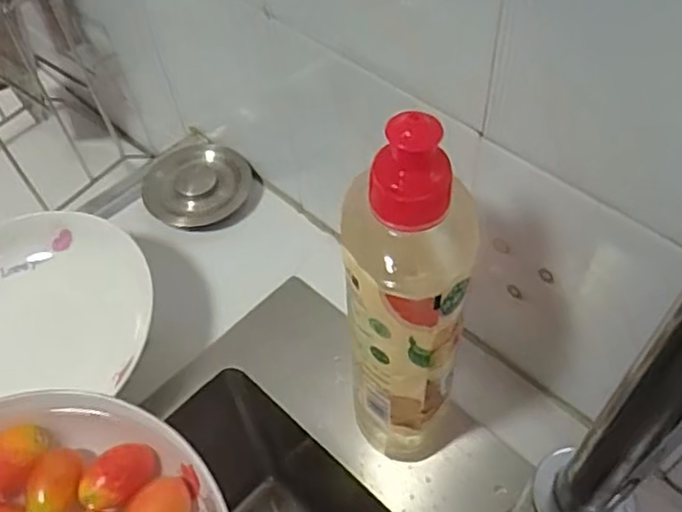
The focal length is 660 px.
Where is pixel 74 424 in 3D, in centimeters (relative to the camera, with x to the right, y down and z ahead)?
(-12.1, 7.7, 30.1)

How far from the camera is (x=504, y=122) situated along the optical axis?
0.317m

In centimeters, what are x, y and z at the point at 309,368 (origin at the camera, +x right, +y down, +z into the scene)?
(-2.1, 7.3, 42.9)

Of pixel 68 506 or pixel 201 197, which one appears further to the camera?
pixel 201 197

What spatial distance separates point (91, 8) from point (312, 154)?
280 millimetres

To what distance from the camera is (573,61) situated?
0.305 m

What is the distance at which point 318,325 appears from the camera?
0.445 metres

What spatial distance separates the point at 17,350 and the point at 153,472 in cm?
22.7

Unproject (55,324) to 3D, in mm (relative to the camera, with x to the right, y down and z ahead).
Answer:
(-201, 48, 466)

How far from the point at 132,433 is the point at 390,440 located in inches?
5.86

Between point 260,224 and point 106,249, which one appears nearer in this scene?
point 106,249

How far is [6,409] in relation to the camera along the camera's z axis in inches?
11.82

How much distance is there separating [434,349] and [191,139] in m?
0.344

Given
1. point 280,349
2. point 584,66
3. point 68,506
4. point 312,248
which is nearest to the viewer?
point 68,506

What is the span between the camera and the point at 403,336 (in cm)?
27.3

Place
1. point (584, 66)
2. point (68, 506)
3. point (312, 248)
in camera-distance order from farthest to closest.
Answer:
point (312, 248) > point (584, 66) > point (68, 506)

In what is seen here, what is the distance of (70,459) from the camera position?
292mm

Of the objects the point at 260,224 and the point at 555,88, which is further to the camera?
the point at 260,224

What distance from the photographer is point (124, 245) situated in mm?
454

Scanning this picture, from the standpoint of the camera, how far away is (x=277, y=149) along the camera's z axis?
532 millimetres

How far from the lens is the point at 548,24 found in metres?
0.282

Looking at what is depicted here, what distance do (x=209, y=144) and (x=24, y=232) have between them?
0.160 meters

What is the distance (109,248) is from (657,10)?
35.8cm
